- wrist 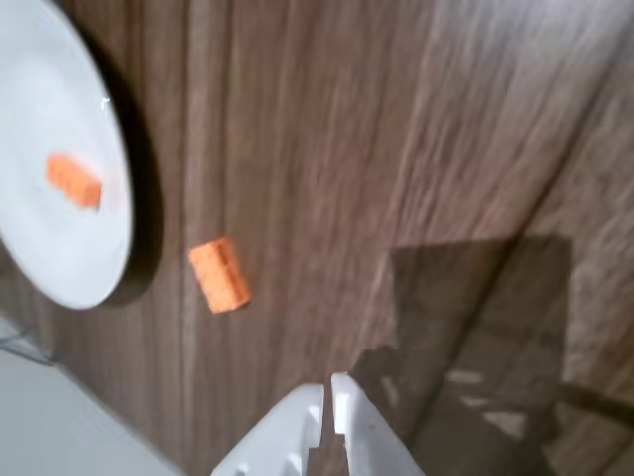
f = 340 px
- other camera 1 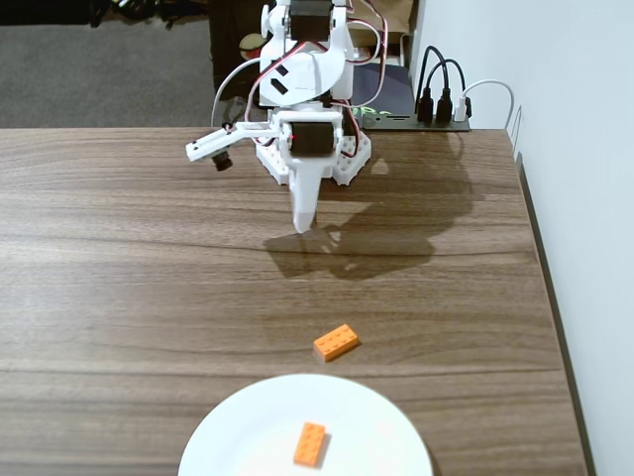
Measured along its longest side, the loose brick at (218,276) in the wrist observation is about 4 cm.
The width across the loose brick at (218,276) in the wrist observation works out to 2 cm.
